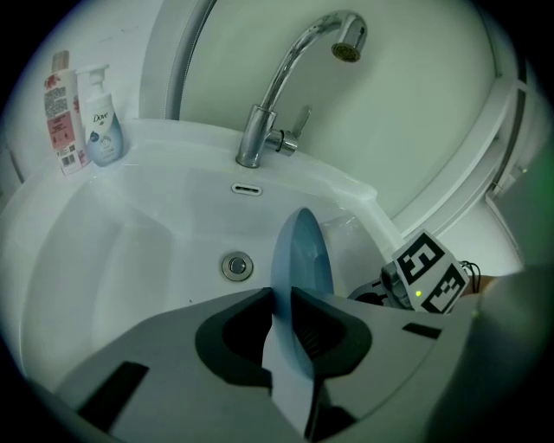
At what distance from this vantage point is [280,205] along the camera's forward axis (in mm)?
268

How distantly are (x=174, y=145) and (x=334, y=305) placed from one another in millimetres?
327

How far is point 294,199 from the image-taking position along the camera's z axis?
0.27m

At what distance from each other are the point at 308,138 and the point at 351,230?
0.33 metres

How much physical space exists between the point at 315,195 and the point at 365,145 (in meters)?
0.41

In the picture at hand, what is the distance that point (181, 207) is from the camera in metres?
0.21

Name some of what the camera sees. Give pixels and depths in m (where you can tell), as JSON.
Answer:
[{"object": "plate", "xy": [301, 259]}, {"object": "drain", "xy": [237, 265], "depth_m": 0.252}, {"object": "chrome tap", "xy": [285, 78]}]

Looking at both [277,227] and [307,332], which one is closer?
[307,332]

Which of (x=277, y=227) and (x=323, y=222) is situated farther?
(x=323, y=222)

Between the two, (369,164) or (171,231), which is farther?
(369,164)

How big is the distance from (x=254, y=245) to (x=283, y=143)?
0.722 ft

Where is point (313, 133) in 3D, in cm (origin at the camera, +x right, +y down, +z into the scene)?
(12.0, -30.4, 38.6)

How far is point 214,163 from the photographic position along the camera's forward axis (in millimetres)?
206

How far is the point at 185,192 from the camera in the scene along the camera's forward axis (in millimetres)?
196

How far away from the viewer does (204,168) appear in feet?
0.62

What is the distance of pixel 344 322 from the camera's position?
0.166 feet

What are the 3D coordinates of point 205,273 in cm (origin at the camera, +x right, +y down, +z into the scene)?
(-13.6, 9.5, 21.8)

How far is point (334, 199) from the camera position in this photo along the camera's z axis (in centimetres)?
30.8
